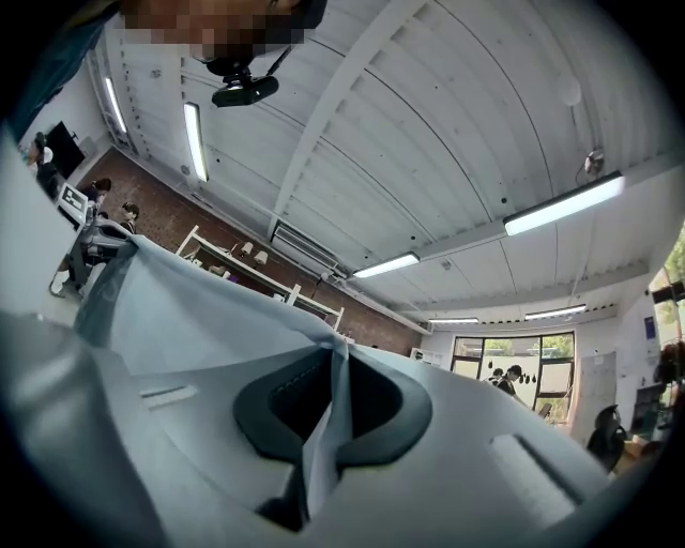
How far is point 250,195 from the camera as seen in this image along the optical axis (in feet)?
7.725

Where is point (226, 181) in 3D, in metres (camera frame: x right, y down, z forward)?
(-1.942, -1.452, 2.185)

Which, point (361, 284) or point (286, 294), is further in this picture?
point (361, 284)

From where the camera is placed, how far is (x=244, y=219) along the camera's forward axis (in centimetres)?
299.5

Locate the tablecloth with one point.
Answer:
[193,311]

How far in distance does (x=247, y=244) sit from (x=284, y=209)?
853mm

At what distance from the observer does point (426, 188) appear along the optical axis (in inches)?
54.93

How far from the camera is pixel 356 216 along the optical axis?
6.850ft

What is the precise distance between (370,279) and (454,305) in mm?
1907

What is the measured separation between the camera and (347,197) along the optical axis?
1.852m

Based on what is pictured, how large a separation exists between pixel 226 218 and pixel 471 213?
13.044ft

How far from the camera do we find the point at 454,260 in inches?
82.00

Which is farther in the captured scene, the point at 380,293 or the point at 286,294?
the point at 380,293

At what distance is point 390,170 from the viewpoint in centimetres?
137.7

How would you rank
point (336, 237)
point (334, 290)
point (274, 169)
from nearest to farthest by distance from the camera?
point (274, 169), point (336, 237), point (334, 290)

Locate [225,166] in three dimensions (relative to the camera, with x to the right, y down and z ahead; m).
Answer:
(-1.768, -1.536, 1.895)

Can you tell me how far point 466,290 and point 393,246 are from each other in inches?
68.29

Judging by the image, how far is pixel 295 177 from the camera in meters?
1.689
